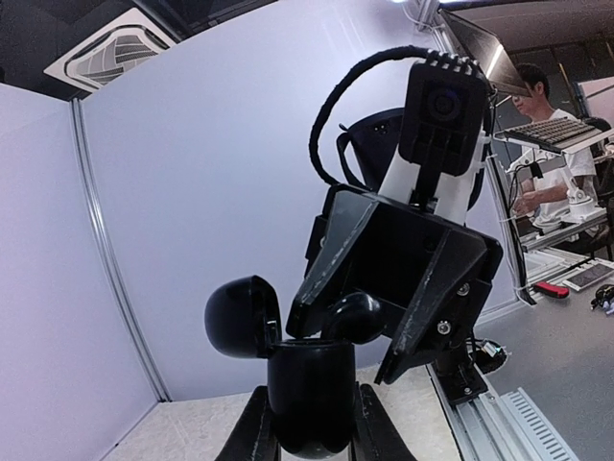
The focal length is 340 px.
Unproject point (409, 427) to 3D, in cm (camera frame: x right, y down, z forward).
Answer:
(15.8, 30.7, 45.5)

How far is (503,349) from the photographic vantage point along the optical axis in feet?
1.81

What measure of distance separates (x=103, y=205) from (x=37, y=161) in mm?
240

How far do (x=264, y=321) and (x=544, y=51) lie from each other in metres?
6.01

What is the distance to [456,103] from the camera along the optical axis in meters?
0.13

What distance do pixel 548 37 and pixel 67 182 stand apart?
580.3 centimetres

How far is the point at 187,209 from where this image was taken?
2.702 feet

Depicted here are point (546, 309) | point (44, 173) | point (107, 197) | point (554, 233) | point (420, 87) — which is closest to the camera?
point (420, 87)

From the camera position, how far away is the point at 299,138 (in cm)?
77.4

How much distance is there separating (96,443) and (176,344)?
0.36 meters

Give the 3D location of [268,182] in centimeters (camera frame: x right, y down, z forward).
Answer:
(-9.4, -11.4, 79.2)

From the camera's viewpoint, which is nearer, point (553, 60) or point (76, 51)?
point (76, 51)

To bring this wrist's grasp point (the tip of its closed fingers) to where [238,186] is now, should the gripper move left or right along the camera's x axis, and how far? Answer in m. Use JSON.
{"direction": "left", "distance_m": 0.169}

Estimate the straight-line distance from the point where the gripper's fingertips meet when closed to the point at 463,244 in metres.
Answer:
0.10

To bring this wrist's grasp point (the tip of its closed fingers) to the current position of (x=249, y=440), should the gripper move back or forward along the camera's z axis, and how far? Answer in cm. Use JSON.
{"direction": "back", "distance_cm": 3.0}

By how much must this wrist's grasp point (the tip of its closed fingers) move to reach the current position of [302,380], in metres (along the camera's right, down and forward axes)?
(-0.002, -0.021, -0.030)

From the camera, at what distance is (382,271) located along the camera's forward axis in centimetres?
17.1

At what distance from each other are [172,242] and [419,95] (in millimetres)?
813

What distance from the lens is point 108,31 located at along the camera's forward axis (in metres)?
1.90

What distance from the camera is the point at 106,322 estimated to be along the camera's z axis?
2.573 ft

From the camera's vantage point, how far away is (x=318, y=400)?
0.207ft

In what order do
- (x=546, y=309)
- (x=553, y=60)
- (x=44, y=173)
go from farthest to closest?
(x=553, y=60) → (x=44, y=173) → (x=546, y=309)

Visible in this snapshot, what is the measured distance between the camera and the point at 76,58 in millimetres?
1987

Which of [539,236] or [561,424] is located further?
[539,236]

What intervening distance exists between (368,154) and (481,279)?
130 millimetres

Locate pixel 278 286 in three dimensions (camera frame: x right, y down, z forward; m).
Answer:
(-0.071, 0.133, 0.809)

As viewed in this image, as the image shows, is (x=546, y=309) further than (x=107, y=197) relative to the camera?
No
